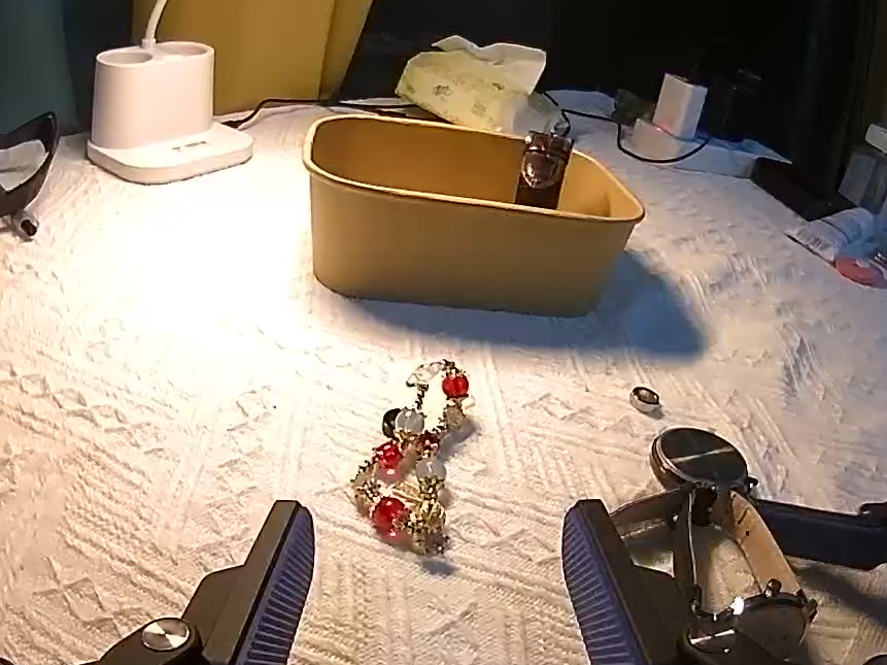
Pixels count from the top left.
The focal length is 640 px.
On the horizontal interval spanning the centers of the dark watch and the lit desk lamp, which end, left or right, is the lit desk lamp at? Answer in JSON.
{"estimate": "left"}

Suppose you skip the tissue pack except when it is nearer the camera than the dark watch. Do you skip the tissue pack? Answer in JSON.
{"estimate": "yes"}

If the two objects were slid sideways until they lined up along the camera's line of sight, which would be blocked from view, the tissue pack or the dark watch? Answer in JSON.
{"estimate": "the tissue pack"}

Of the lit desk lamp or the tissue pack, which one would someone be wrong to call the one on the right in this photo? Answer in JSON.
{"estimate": "the lit desk lamp"}

